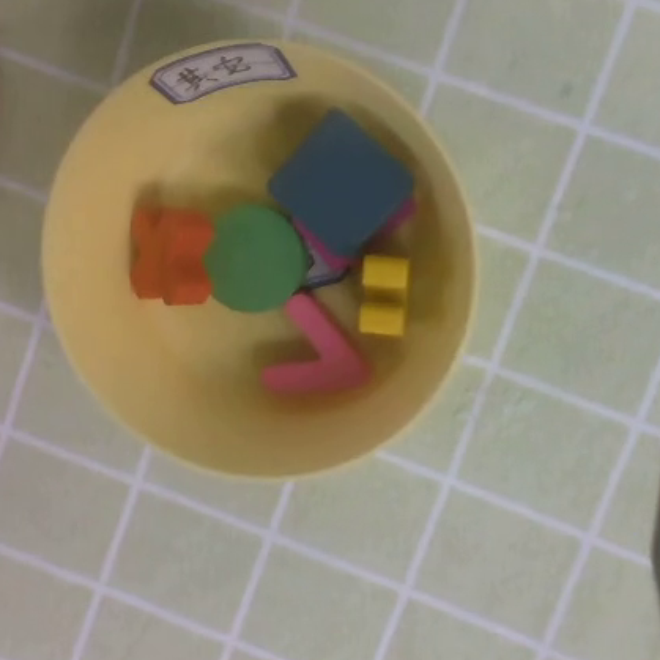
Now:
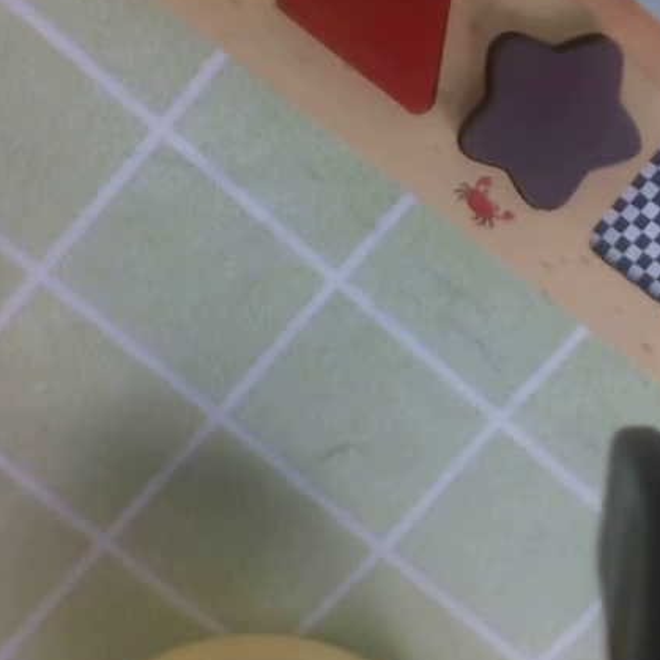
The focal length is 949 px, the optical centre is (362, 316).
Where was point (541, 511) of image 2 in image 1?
out of view
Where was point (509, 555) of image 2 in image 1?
[401, 2]
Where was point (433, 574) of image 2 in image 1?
[354, 39]
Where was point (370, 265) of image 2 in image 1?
out of view
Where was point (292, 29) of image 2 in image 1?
out of view
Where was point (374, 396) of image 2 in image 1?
out of view
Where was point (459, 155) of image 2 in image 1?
out of view
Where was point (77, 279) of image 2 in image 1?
out of view
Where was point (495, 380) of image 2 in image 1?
out of view
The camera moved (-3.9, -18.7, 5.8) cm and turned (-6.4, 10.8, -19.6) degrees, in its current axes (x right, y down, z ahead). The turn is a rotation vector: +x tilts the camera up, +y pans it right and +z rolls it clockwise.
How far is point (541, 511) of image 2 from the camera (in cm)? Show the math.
In image 1: out of view, so can't triangulate
Depth ≈ 22.7 cm
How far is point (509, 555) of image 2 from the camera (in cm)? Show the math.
In image 1: (401, 2)
Lens distortion: small
Without the rotation = (401, 2) rotated by (6.4, -10.8, 19.6) degrees = (349, -116)
Disparity in y = -116 - 555 = -671 px
Pixels from centre = -116 - 316 = -432 px
Depth = (focal length * move down - pixels from centre * move ahead) / disparity = (949 * (-18.7) - (-432) * 5.8) / (-671) = (-17746.3 - (-2505.6)) / (-671) = -15240.7 / (-671) = 22.7 cm
